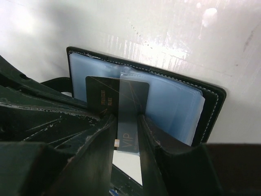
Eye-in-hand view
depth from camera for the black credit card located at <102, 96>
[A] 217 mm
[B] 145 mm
[B] 145 mm
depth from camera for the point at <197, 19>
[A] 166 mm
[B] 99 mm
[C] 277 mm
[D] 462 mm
[B] 99 mm
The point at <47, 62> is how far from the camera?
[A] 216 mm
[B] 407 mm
[A] 216 mm
